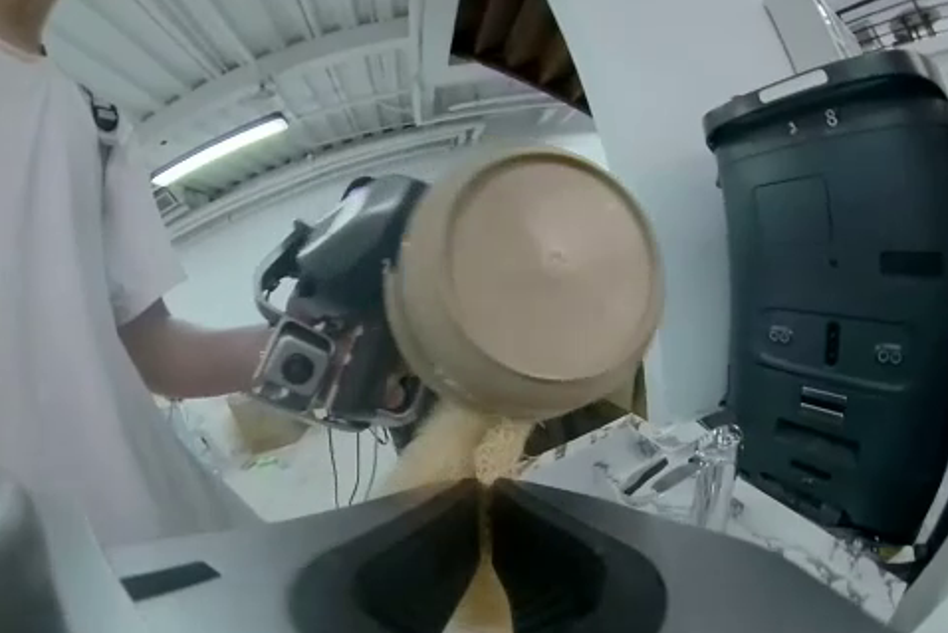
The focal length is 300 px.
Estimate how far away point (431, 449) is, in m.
0.116
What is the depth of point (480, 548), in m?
0.103
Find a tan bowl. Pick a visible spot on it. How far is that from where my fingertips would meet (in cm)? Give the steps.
Where the fingertips would meet: pixel (472, 475), depth ≈ 10.7 cm
Tan bowl: pixel (522, 292), depth ≈ 7.7 cm
Ahead = object depth - fingertip depth = 7.7 - 10.7 = -3.0 cm
Right of the fingertips ≈ 1.5 cm
Down from the fingertips ≈ -6.4 cm
Distance = √(ahead² + right² + down²) = √((-3.0)² + 1.5² + (-6.4)²) = 7.2 cm
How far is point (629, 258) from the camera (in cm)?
7.9
